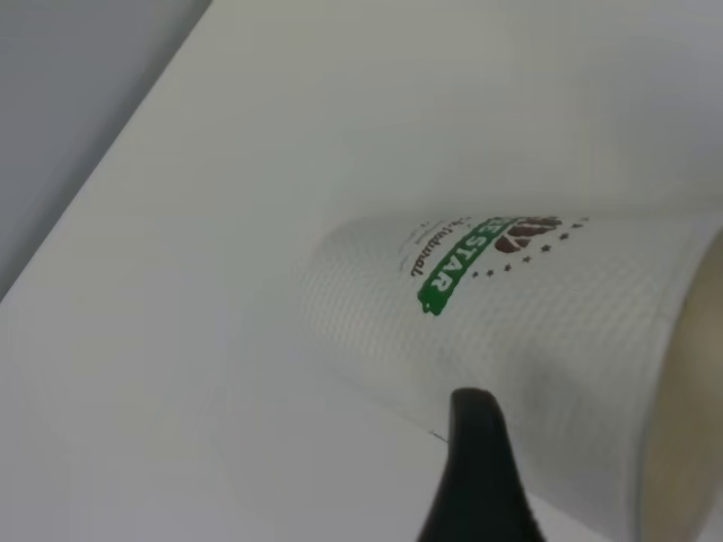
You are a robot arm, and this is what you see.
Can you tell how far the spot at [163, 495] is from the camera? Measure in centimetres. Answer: 36.5 cm
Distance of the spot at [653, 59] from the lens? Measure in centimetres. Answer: 23.8 cm
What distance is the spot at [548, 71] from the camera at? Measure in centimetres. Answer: 25.8 cm
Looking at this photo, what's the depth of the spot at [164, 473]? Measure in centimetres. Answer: 36.5 cm
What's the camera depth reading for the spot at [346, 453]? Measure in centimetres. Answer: 30.3 cm
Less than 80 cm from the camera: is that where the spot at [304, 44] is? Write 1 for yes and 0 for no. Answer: 1
